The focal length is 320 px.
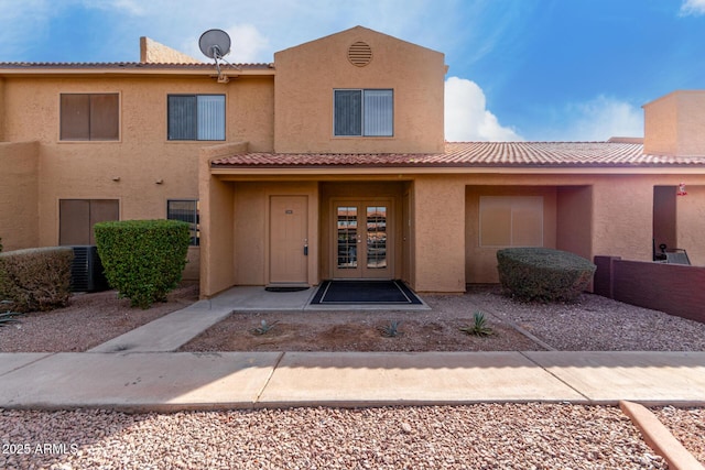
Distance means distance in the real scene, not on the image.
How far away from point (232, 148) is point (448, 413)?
8672 millimetres

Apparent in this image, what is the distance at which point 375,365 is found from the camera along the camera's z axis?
419 cm

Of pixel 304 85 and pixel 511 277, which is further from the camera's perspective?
pixel 304 85

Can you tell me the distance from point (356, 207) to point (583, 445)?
8866 millimetres

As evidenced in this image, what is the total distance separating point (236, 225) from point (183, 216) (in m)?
1.83

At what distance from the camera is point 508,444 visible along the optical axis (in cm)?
273

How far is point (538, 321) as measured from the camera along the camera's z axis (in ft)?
20.6

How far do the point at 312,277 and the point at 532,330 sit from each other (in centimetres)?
608

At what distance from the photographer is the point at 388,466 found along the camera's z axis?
8.23 ft

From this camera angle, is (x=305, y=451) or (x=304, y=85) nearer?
(x=305, y=451)

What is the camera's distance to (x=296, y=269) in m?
9.98

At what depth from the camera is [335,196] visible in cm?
1094

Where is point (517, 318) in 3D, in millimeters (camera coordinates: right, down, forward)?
(3350, 1703, 6500)

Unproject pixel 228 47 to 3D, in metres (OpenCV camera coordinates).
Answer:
(-3.83, -5.79, 9.88)

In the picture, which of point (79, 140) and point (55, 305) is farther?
point (79, 140)

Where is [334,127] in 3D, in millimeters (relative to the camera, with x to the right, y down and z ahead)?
(-580, -3444, 10195)

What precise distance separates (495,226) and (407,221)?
2.90 meters

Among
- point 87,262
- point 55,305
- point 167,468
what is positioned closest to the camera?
point 167,468

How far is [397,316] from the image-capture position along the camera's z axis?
265 inches

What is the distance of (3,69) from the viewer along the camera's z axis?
32.1 feet

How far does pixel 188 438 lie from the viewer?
283 centimetres

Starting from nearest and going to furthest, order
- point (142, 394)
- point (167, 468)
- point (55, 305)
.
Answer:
point (167, 468), point (142, 394), point (55, 305)

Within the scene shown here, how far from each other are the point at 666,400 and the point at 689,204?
9258 mm
